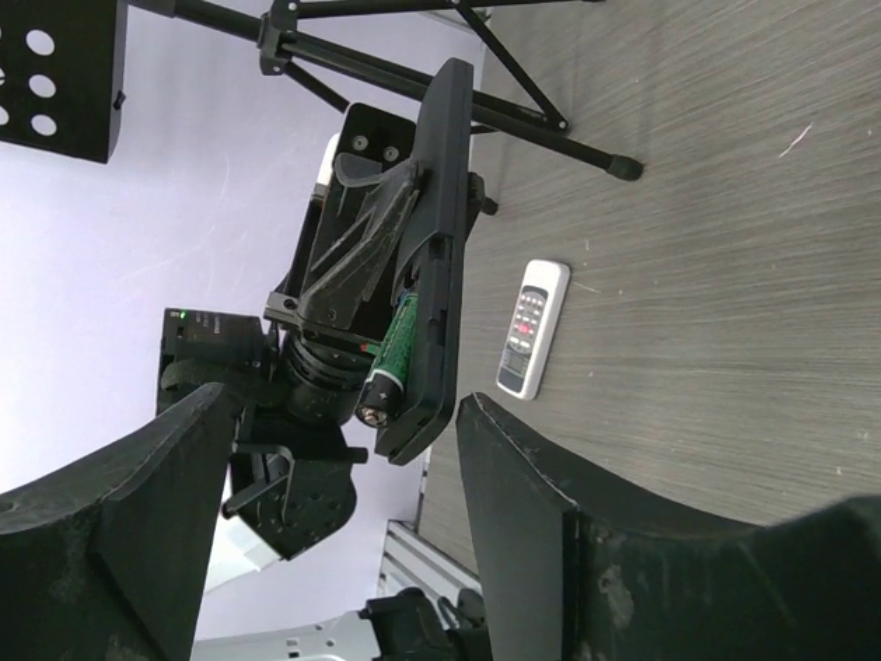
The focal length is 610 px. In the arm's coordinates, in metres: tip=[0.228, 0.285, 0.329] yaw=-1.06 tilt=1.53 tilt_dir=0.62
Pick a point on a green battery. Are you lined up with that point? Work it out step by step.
Green battery: at (383, 395)
Spot straight below the gripper: (371, 411)
Offset right in the image: about 0.005 m
Offset up in the image: about 0.002 m
Image right, in the arm's axes = (cos(yaw), sin(yaw)) = (cos(-1.06), sin(-1.06)) = (0.489, -0.872)
Image up, in the arm's axes = (-sin(yaw), cos(yaw)) = (0.872, 0.489)
Move = offset right * image right + offset up * image up = 0.005 * (0.489, -0.872) + 0.002 * (0.872, 0.489) = (0.004, -0.003) m
Goal = tip + move = (0.228, 0.285) + (0.004, -0.003) = (0.232, 0.282) m
Length of the move = sqrt(0.004^2 + (-0.003)^2) = 0.005 m
Lined up (within 0.02 m)? 0.005 < 0.02, so yes
